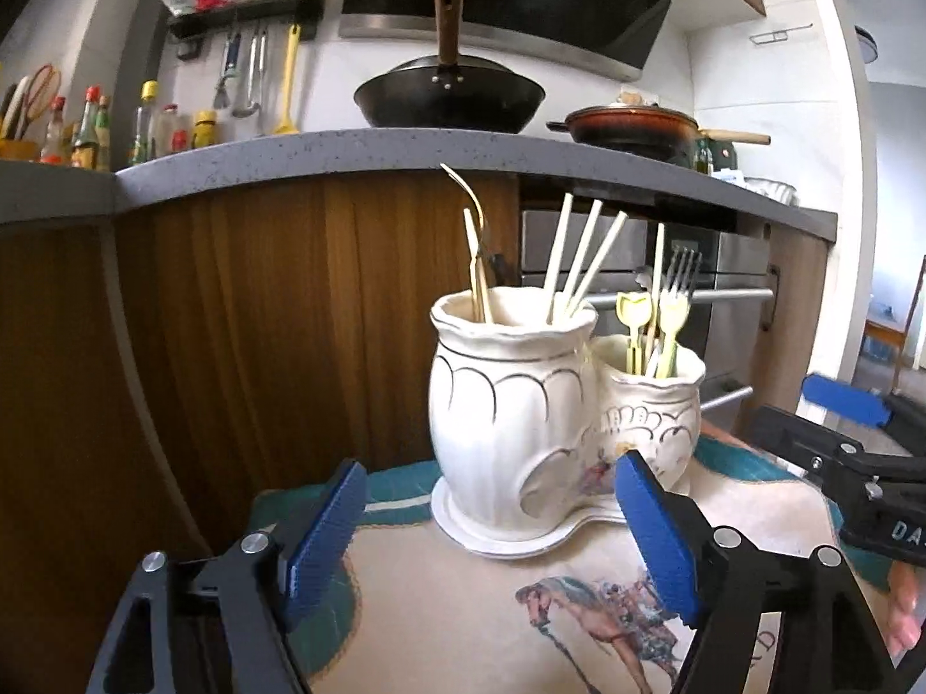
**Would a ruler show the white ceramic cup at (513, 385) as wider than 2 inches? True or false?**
True.

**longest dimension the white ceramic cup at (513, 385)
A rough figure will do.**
6 inches.

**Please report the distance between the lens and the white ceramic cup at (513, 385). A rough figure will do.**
7 inches.

